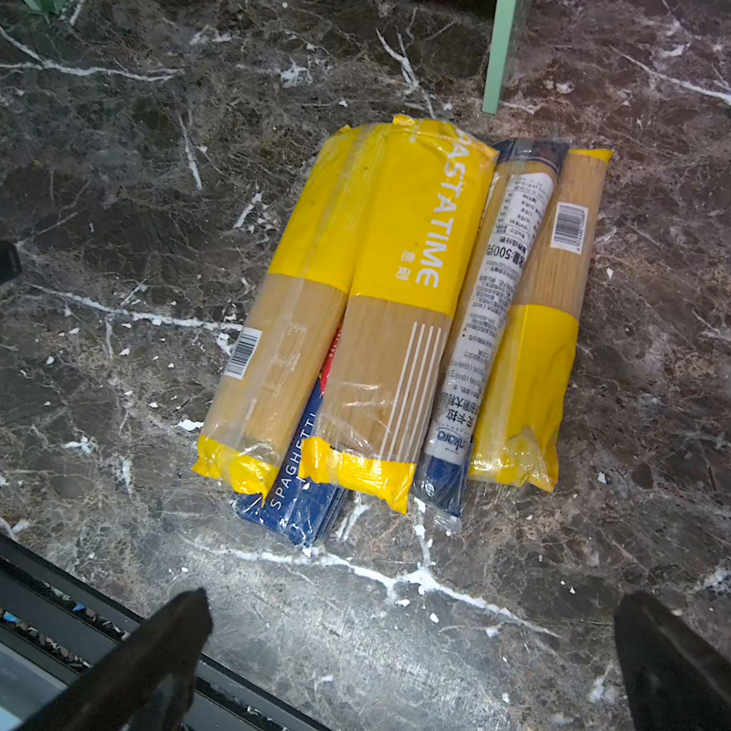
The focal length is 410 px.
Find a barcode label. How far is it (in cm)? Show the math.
Location: (571, 214)
Endpoints: (566, 249), (574, 204)
Apparent size = √((574 - 566)² + (249 - 204)²) = 46 px
Actual size ≈ 3.6 cm
Depth = focal length × actual size / apparent size = 410 × 3.6 / 46 = 32.1 cm
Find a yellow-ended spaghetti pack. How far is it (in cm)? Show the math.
Location: (421, 222)
Endpoints: (351, 489), (446, 123)
Apparent size = √((446 - 351)² + (489 - 123)²) = 378 px
Actual size ≈ 26.1 cm
Depth = focal length × actual size / apparent size = 410 × 26.1 / 378 = 28.3 cm
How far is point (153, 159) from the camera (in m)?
0.40
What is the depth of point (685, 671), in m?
0.07
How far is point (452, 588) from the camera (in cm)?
30.2
